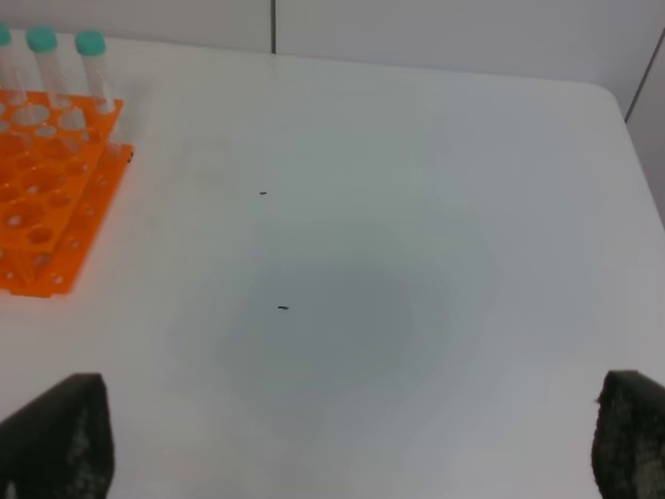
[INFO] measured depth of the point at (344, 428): 41.7 centimetres
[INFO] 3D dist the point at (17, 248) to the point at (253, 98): 29.8 centimetres
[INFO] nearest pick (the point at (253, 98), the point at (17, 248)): the point at (17, 248)
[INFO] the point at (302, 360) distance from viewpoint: 45.0 centimetres
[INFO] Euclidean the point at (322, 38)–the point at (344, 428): 44.3 centimetres
